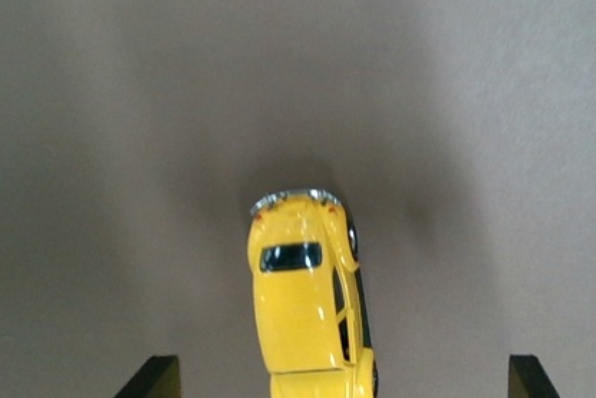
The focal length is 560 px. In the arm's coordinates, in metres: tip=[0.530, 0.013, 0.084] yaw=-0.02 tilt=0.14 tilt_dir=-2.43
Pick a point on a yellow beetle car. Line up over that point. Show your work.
Yellow beetle car: at (310, 308)
Going straight down, the gripper lands at: (380, 254)
Error right in the picture ≈ -0.025 m
Error up in the picture ≈ -0.009 m
Picture right, in the arm's axes = (cos(yaw), sin(yaw)) = (cos(-0.02), sin(-0.02)) = (1.000, -0.020)
Picture up, in the arm's axes = (-sin(yaw), cos(yaw)) = (0.020, 1.000)
Move = error right × picture right + error up × picture up = -0.025 × (1.000, -0.020) + (-0.009) × (0.020, 1.000) = (-0.025, -0.008) m
New position = tip + move = (0.530, 0.013) + (-0.025, -0.008) = (0.505, 0.005) m
Length of the move = √((-0.025)² + (-0.008)²) = 0.026 m
Already lined up (within 0.02 m)? 0.026 ≥ 0.02, so no
